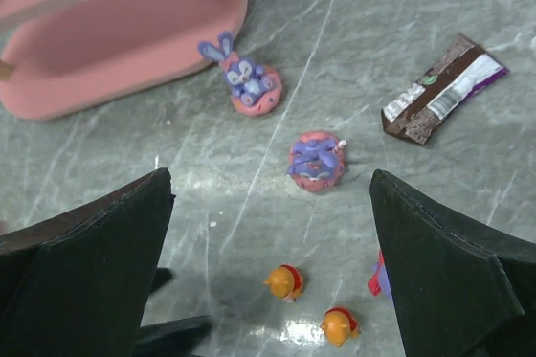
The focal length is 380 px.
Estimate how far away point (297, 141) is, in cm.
39.7
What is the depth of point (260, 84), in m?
0.42
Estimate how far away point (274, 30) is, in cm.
46.4
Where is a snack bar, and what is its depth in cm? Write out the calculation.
Position in the image: (442, 90)
Endpoints: (398, 137), (486, 50)
Span in the image = sqrt((486 - 398)**2 + (137 - 50)**2) = 124 px
Physical span ~ 12.0 cm
Depth = focal length * physical span / span in the image = 380 * 12.0 / 124 = 36.8 cm
